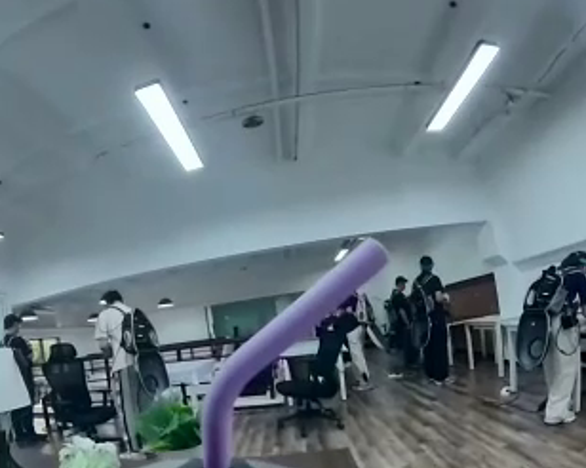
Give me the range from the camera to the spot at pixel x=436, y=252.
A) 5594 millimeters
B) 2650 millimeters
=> A) 5594 millimeters
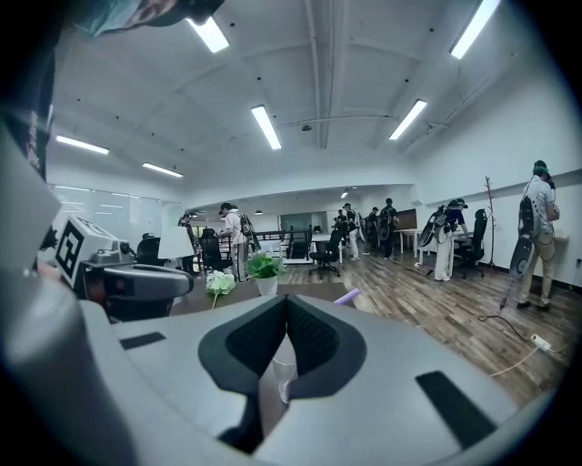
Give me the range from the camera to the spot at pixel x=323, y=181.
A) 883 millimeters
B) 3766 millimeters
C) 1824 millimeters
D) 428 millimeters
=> B) 3766 millimeters
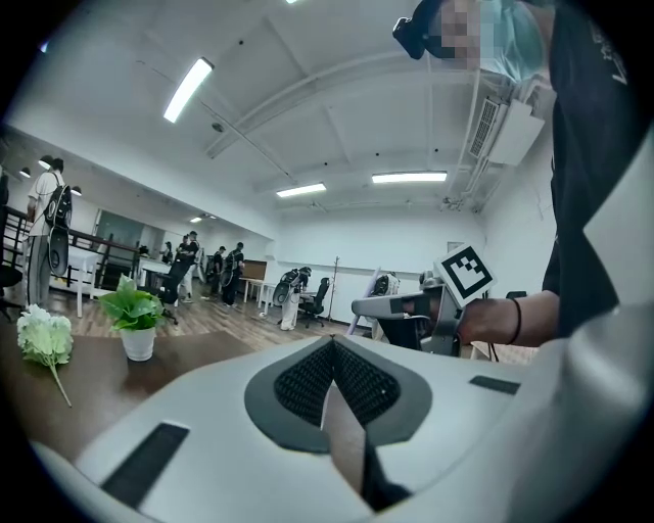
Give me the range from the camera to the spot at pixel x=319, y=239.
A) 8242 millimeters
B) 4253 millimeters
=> B) 4253 millimeters
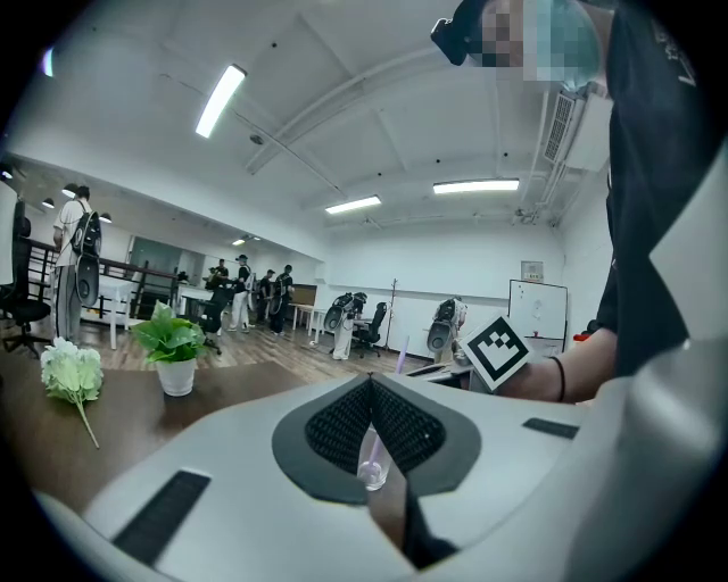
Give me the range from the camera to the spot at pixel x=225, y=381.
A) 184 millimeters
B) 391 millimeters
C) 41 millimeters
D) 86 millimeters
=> B) 391 millimeters
